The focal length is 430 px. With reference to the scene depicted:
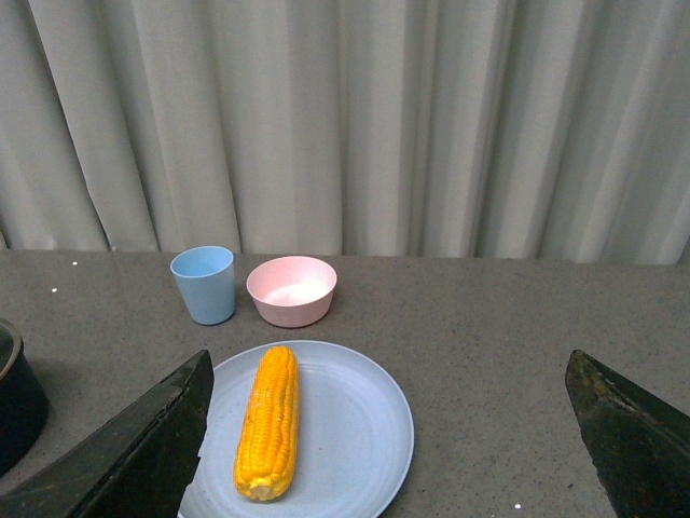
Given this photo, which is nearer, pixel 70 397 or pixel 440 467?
pixel 440 467

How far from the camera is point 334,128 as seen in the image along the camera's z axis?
61.8 centimetres

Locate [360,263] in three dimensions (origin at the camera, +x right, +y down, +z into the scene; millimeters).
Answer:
(24, -1, 692)

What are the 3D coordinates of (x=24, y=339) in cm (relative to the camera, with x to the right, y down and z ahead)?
(-40.5, 9.5, 53.6)

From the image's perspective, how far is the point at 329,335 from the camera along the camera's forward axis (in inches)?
21.17

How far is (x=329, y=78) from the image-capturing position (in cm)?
58.5

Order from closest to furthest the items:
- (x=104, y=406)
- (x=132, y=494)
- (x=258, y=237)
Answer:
1. (x=132, y=494)
2. (x=104, y=406)
3. (x=258, y=237)

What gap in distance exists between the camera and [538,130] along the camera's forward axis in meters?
0.612

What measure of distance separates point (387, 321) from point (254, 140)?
0.322 m

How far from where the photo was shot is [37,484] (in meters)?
0.062

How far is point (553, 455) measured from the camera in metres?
0.386

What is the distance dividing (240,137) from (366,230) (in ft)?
0.791

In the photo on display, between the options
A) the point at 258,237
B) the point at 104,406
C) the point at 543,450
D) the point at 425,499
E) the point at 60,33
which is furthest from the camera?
the point at 258,237

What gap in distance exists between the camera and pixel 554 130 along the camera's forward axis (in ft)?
1.992

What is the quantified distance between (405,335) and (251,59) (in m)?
0.413

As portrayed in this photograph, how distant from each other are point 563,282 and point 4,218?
91.0cm

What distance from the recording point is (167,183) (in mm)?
669

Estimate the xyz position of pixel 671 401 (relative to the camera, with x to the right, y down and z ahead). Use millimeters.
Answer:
(338, 143, 441)

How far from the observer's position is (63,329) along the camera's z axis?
54.9 cm

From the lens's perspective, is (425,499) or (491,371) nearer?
(425,499)

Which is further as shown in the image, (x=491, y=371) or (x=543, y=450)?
(x=491, y=371)

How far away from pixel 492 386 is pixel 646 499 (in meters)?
0.407

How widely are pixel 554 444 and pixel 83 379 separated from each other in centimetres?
49.5
